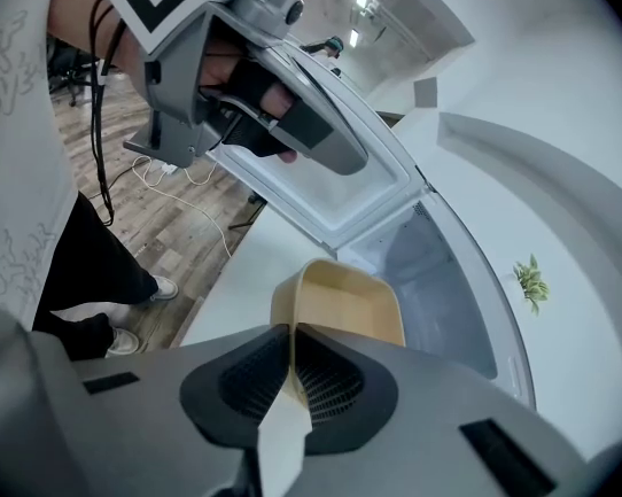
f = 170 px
So which is further, the container at pixel 354,300 or point 232,147? point 232,147
Please tell me the depth of point 149,344 as seen from the camera. Answer in centimeters. A rough figure will do. 53
What's the distance to point 168,320 from the camera position? Answer in centimeters. A rough figure will do. 64
Work out whether point 194,216 or point 253,248 is the more distant one. point 194,216
I'd like the distance from the camera to point 270,234. Answer in centimeters. A rough figure will do. 31
Tell me the distance from the camera to point 282,268. Answer in centimeters. A rough figure will do. 29
